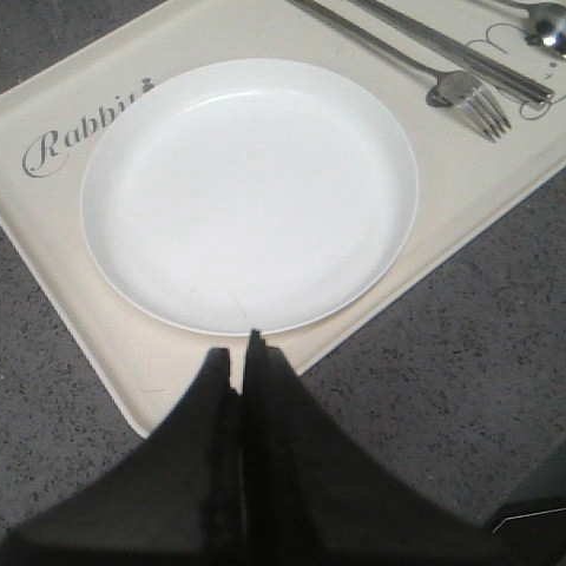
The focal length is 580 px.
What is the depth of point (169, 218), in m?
0.329
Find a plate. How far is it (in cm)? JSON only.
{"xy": [249, 195], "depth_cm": 33.2}
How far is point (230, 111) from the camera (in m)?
0.364
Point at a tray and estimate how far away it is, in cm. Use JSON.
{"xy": [24, 177], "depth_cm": 35.7}
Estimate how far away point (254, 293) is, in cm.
30.1
